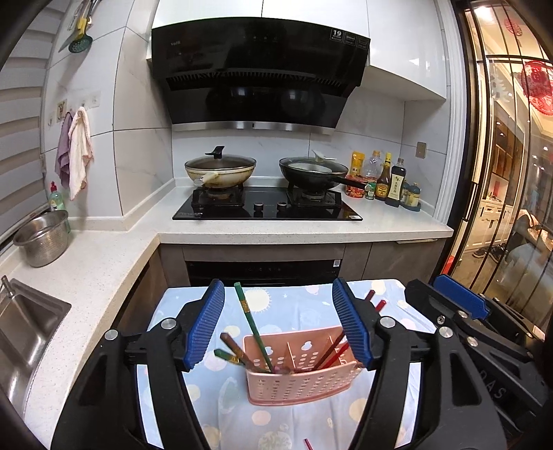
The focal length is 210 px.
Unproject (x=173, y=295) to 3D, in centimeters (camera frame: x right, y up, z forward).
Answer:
(-25.8, -17.5, 46.5)

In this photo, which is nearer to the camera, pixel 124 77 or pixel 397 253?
pixel 124 77

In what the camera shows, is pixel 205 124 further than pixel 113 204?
Yes

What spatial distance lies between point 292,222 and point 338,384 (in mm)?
584

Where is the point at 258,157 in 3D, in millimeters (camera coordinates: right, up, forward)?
(-104, 375, 1149)

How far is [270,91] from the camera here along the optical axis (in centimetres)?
86.8

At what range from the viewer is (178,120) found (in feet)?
3.053

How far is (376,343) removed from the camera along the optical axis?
2.62 inches

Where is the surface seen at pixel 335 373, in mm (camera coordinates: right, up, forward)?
(76, -195, 221)

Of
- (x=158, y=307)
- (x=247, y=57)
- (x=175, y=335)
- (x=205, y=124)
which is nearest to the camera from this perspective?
(x=175, y=335)

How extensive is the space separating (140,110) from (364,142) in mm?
1217

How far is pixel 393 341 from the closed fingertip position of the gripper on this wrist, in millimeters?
82

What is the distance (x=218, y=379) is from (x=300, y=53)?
101.7cm

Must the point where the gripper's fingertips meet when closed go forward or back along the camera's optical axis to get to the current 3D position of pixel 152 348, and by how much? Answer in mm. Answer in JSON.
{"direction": "back", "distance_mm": 71}

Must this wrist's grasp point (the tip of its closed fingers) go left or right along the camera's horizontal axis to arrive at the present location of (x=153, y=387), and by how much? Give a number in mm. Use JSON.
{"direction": "left", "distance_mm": 38}

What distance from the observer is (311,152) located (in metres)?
1.168

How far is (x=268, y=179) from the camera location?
119.5cm

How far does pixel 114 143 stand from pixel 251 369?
728 millimetres

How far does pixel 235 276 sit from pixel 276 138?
77.0 centimetres

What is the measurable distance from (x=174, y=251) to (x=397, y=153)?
141.5 centimetres

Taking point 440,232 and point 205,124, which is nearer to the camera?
point 440,232

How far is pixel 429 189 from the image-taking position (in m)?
0.964

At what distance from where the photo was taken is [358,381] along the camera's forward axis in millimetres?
295

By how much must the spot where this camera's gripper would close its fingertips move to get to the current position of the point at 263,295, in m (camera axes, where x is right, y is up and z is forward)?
(-0.032, -0.131, 0.353)

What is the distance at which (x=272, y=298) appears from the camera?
478 mm

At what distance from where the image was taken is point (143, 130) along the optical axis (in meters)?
0.689

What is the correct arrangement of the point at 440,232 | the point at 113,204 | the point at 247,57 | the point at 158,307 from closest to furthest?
1. the point at 158,307
2. the point at 113,204
3. the point at 247,57
4. the point at 440,232
